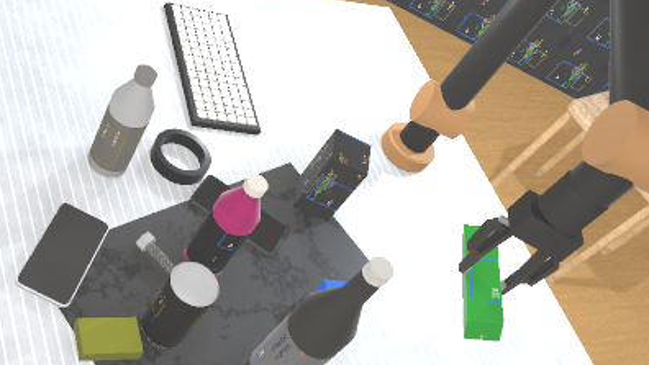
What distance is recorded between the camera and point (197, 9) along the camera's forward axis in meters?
1.477

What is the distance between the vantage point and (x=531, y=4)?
1.294 meters

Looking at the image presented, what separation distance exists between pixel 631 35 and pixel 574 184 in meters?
0.193

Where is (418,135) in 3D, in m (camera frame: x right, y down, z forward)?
(0.167, -0.085, 1.468)

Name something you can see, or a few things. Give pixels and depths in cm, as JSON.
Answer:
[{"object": "phone", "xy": [63, 256], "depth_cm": 98.6}, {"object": "keyboard", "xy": [210, 71], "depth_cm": 137.5}, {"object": "box", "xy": [333, 175], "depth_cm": 123.1}]

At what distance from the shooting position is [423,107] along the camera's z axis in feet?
4.667

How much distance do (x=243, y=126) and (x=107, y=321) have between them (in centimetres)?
49.4

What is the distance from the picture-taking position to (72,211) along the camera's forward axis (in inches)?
40.96

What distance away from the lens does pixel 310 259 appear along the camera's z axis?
1.230 meters

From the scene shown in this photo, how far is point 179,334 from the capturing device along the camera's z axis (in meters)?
0.962

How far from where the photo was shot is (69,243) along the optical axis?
1.005 m

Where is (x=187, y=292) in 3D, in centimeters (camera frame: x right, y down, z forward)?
(-16.8, 13.4, 91.3)

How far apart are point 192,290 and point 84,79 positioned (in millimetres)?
492

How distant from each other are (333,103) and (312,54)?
0.134 meters

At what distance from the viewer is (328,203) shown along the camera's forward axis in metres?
1.273
